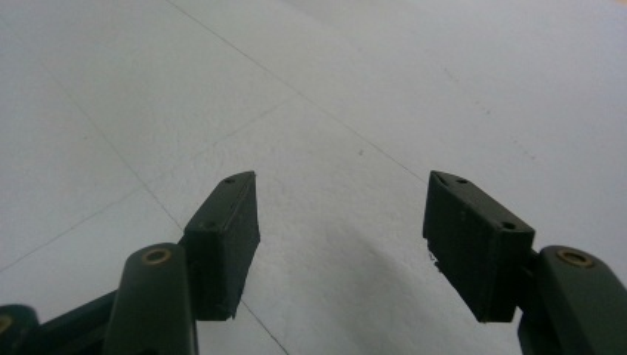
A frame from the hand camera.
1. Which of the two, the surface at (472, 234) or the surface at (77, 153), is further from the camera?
the surface at (77, 153)
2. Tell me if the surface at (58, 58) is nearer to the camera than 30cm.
yes
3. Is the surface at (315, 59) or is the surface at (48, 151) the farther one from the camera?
the surface at (315, 59)
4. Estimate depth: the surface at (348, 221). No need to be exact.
14cm
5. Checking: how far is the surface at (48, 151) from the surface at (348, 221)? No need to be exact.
14cm
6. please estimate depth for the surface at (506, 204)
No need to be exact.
15cm
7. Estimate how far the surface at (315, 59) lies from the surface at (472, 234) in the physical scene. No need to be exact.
16cm
